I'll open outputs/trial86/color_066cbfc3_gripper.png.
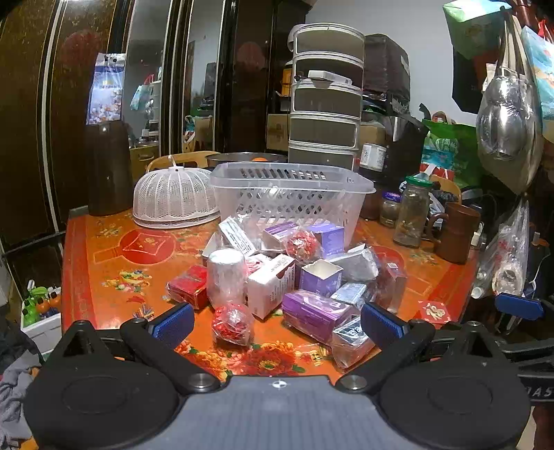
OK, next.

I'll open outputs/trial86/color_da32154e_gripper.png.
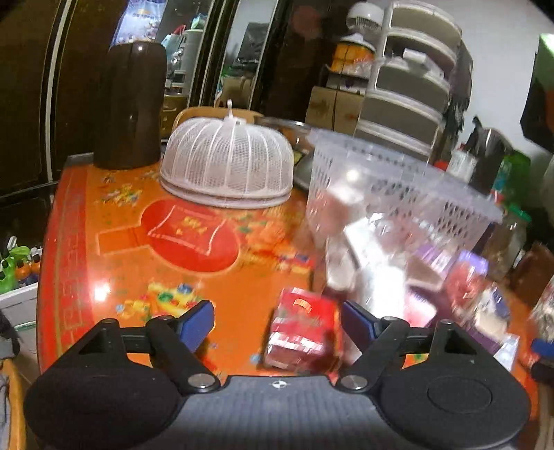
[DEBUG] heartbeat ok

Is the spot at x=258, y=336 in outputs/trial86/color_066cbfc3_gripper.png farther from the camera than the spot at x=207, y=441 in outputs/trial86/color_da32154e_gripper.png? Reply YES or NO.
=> YES
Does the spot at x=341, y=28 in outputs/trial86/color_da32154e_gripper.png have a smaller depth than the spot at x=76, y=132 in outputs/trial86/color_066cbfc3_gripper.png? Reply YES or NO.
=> NO
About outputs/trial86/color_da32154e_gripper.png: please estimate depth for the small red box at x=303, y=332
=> 16.6 cm
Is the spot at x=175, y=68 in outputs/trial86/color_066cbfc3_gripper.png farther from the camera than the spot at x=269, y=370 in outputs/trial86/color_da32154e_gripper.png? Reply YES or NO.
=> YES
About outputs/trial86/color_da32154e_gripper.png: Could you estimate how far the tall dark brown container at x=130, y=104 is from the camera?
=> 35.3 cm
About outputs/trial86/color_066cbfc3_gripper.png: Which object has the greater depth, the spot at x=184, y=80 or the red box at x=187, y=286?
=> the spot at x=184, y=80
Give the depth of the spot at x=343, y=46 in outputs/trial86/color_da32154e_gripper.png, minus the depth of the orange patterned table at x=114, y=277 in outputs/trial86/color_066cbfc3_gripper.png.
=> 74.3 cm
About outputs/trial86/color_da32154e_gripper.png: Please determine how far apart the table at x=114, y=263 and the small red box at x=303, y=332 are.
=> 18.8 cm
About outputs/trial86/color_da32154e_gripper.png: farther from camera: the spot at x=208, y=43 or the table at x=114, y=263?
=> the spot at x=208, y=43
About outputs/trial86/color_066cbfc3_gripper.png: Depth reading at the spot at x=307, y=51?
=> 63.2 cm
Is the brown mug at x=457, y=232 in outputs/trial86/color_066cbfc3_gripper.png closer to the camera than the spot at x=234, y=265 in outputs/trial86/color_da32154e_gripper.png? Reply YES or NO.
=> NO
